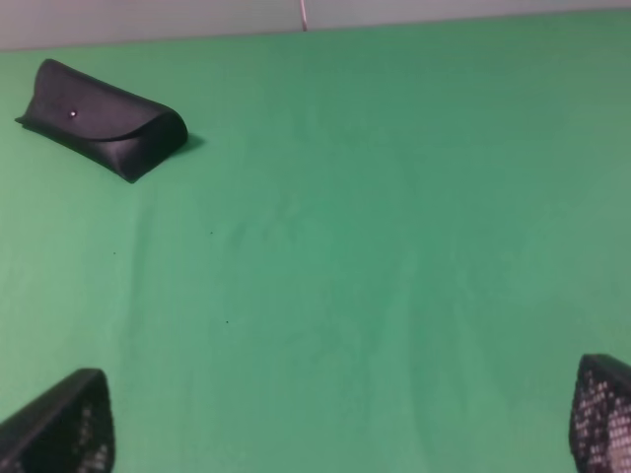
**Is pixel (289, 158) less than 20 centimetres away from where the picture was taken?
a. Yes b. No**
b. No

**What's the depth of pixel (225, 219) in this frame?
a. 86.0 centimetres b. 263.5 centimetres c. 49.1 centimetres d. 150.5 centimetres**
c. 49.1 centimetres

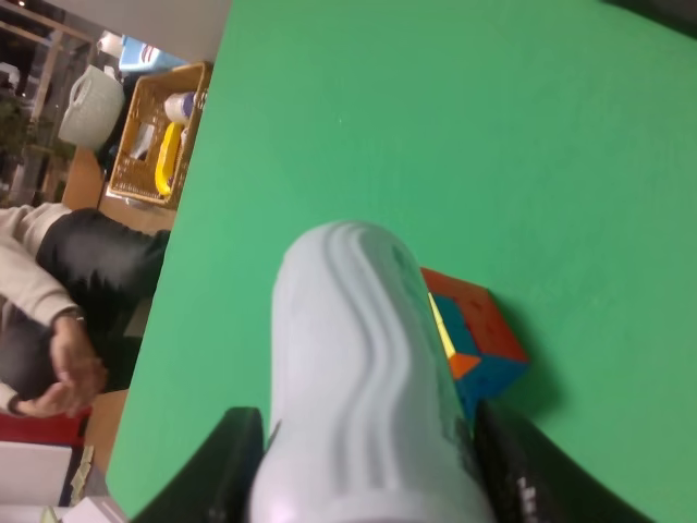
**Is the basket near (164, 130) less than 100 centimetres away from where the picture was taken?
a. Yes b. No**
b. No

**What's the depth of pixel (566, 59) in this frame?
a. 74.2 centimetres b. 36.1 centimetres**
b. 36.1 centimetres

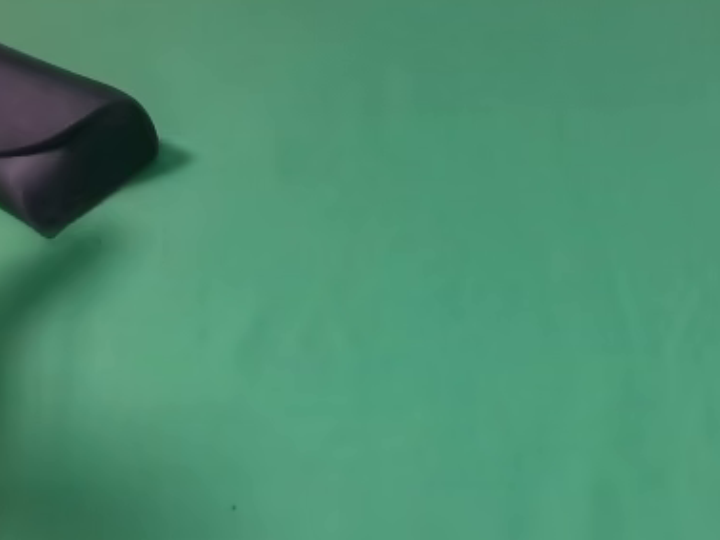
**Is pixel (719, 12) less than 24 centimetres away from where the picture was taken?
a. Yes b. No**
b. No

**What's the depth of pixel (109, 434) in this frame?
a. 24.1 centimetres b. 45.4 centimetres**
b. 45.4 centimetres

